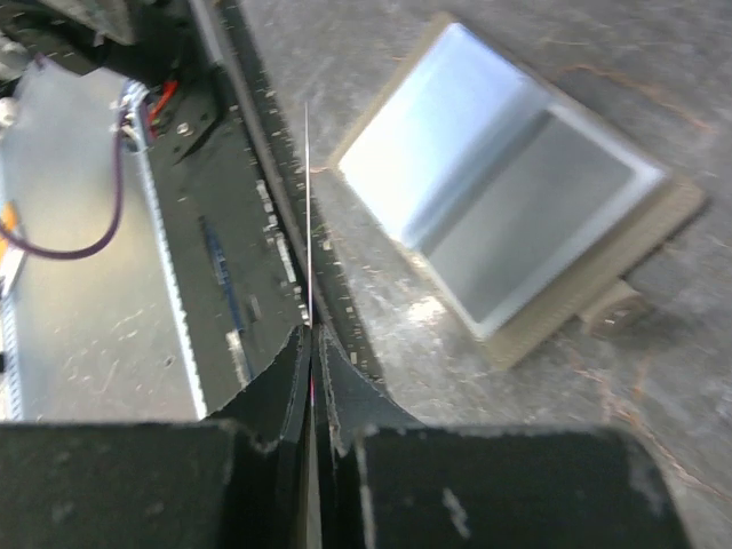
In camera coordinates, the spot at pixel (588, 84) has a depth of twenty-two centimetres.
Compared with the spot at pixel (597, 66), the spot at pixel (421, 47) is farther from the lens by five centimetres.
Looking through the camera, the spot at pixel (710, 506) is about eighteen centimetres away.
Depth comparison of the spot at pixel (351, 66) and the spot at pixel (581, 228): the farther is the spot at pixel (351, 66).
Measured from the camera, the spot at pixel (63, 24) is thirty-one centimetres away.
